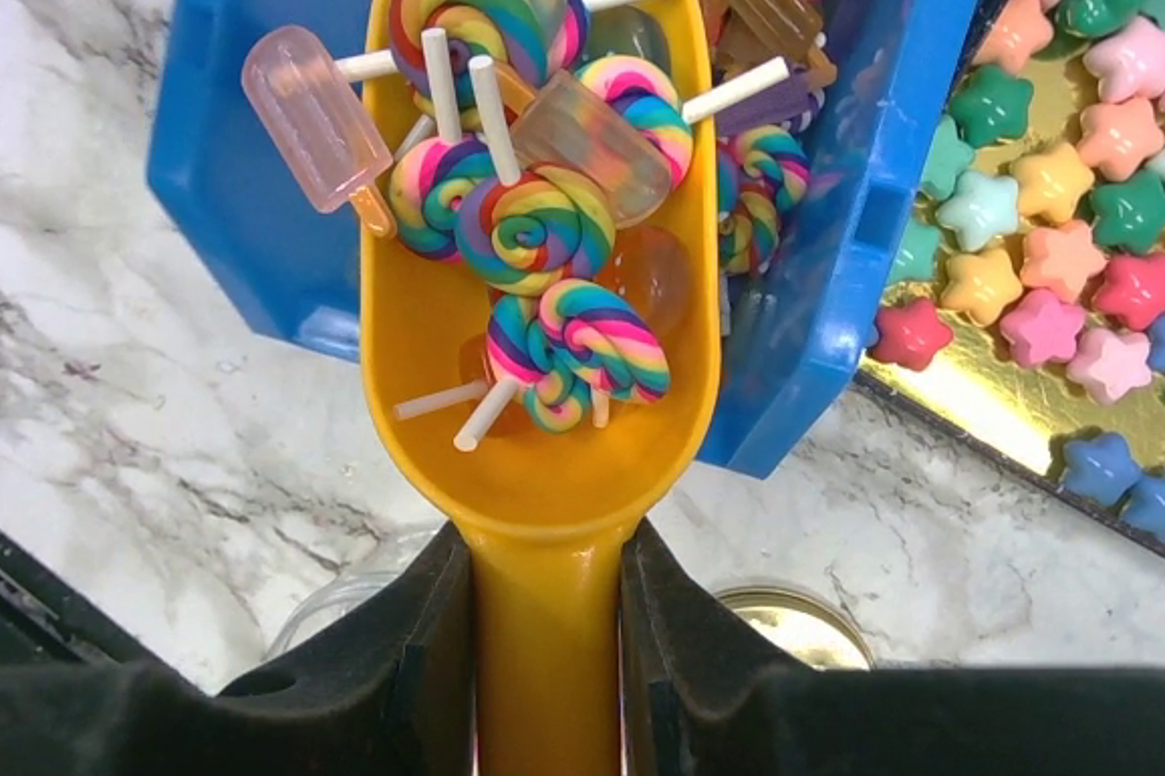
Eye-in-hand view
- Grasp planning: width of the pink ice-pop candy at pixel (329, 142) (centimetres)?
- 1.5 centimetres.
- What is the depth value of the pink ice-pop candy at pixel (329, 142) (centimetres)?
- 12.2 centimetres.
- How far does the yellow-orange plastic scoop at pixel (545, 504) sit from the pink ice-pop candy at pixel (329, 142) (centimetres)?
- 6.5 centimetres.
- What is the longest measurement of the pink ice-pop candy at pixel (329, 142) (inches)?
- 1.4 inches.
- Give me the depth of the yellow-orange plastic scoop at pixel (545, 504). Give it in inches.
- 4.8 inches.
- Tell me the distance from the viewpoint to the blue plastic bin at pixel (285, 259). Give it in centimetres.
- 20.8 centimetres.
